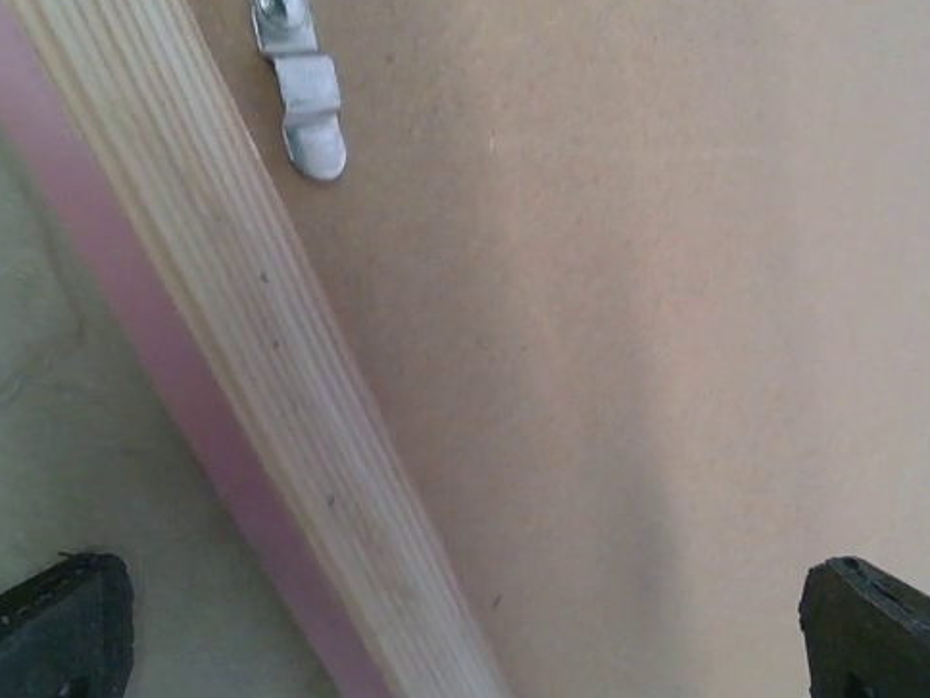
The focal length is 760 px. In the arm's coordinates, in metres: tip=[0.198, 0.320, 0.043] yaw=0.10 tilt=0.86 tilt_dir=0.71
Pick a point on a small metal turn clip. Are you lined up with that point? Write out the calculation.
Small metal turn clip: pixel (298, 75)
Going straight down, the gripper lands at: (344, 557)
Offset right in the picture ≈ -0.008 m
Offset up in the picture ≈ 0.072 m
Picture right, in the arm's axes = (cos(yaw), sin(yaw)) = (cos(0.10), sin(0.10)) = (0.995, 0.100)
Picture up, in the arm's axes = (-sin(yaw), cos(yaw)) = (-0.100, 0.995)
Move = offset right × picture right + offset up × picture up = -0.008 × (0.995, 0.100) + 0.072 × (-0.100, 0.995) = (-0.015, 0.071) m
Target = tip + move = (0.198, 0.320) + (-0.015, 0.071) = (0.183, 0.391) m
Length of the move = √((-0.015)² + 0.071²) = 0.073 m
Lined up (within 0.02 m)? 0.073 ≥ 0.02, so no
